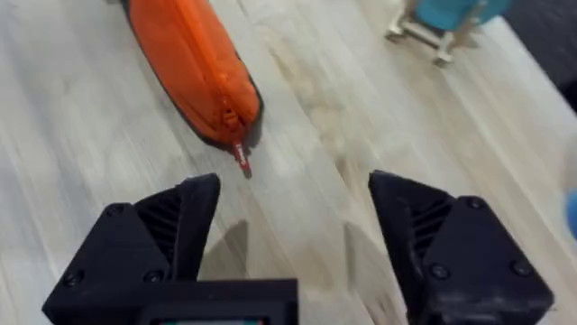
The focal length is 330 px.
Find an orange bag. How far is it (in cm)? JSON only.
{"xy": [187, 46], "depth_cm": 28.3}
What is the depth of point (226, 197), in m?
0.333
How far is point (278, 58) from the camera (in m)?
0.383
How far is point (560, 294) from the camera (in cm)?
34.9
